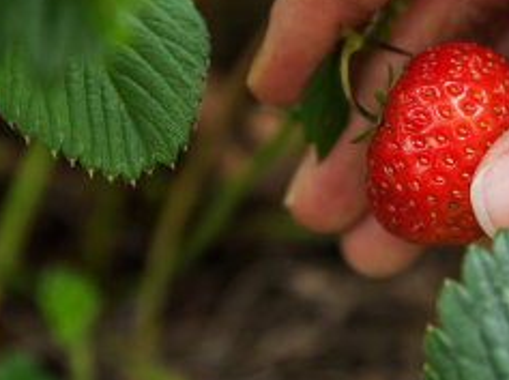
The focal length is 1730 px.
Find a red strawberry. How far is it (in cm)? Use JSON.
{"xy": [439, 140], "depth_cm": 27.1}
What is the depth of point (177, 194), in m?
0.385
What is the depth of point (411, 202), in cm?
27.5
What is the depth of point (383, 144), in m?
0.277
